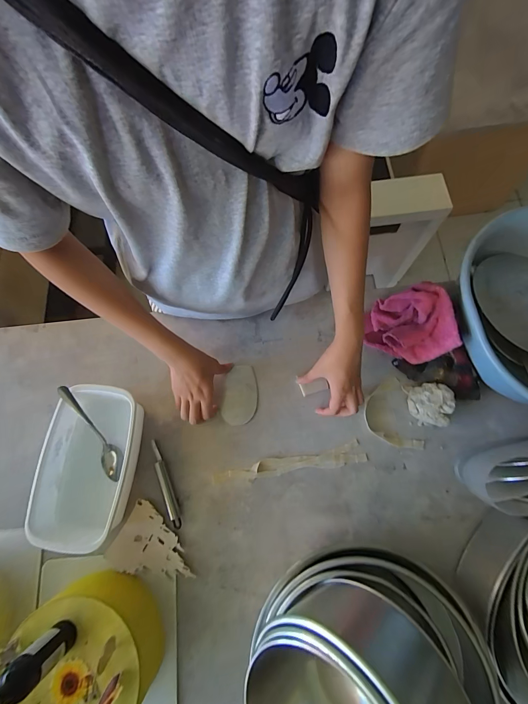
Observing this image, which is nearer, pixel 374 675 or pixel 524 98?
pixel 374 675

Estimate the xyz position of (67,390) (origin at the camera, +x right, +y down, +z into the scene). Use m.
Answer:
(-0.307, 0.060, 0.466)

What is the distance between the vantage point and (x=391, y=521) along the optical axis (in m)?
0.461

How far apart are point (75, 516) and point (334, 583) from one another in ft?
1.403

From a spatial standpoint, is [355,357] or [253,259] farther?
[355,357]

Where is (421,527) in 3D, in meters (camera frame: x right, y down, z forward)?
(0.240, 0.267, 0.456)

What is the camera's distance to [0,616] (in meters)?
0.430

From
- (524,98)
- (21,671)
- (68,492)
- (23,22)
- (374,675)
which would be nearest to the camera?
(23,22)

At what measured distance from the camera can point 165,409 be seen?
516 millimetres

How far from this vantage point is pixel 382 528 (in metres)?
0.457

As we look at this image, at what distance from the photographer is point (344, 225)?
357 mm

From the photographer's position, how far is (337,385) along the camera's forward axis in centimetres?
44.4

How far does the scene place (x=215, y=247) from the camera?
1.051 ft

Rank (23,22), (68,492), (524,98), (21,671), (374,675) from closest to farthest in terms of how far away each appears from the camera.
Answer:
(23,22), (374,675), (21,671), (68,492), (524,98)

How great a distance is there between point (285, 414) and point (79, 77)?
1.484ft

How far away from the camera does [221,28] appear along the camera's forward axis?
150 mm

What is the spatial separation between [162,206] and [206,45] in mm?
121

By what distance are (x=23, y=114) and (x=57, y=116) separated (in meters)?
0.019

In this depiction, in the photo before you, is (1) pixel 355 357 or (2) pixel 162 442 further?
(2) pixel 162 442

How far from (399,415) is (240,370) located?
11.01 inches

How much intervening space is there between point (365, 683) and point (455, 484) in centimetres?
33.0

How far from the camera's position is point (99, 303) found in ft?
1.254

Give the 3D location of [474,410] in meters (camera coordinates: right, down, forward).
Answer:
(0.339, 0.095, 0.482)
